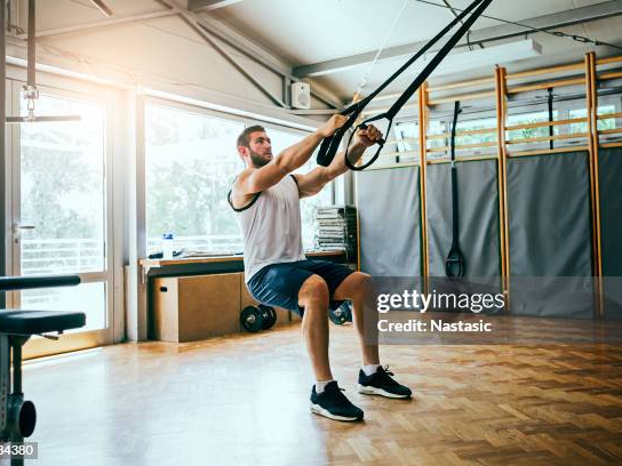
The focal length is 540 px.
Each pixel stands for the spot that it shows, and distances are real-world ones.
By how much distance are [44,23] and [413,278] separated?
434 cm

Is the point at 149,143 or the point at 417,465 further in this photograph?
the point at 149,143

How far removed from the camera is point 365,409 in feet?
8.62

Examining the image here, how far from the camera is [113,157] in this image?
472 centimetres

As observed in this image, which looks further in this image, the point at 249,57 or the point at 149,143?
the point at 249,57

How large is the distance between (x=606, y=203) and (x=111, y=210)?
4.60 m

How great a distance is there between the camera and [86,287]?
14.9ft

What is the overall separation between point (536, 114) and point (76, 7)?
16.8ft

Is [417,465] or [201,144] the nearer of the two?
[417,465]

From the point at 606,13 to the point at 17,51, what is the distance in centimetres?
514

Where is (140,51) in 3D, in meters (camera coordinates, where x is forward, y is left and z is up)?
(4.69, 1.49, 1.58)

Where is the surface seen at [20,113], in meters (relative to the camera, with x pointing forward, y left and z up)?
(4.04, 2.20, 0.90)

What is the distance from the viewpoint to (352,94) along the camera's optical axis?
7430mm

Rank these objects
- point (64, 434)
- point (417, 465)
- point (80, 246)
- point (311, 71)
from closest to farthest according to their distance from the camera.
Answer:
1. point (417, 465)
2. point (64, 434)
3. point (80, 246)
4. point (311, 71)

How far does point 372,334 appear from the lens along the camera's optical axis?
281 centimetres

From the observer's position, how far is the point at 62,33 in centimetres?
405

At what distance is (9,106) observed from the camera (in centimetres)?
395

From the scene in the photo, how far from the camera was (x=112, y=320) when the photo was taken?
183 inches

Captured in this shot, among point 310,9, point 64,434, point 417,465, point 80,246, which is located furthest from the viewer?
point 310,9

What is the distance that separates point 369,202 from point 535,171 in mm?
1835

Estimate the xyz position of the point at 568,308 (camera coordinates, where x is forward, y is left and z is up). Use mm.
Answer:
(5386, -2548, -752)

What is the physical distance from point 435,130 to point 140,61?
3892 millimetres

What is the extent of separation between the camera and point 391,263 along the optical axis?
247 inches
